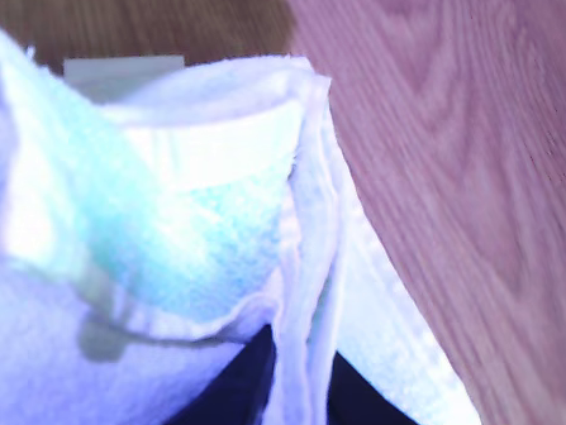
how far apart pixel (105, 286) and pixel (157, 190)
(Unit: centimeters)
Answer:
2.4
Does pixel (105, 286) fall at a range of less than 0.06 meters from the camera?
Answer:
No
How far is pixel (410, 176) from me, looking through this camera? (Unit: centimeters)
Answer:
18.1
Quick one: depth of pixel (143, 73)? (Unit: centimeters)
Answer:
14.9
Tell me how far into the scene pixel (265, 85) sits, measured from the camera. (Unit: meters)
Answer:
0.151
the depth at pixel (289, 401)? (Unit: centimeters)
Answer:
11.0
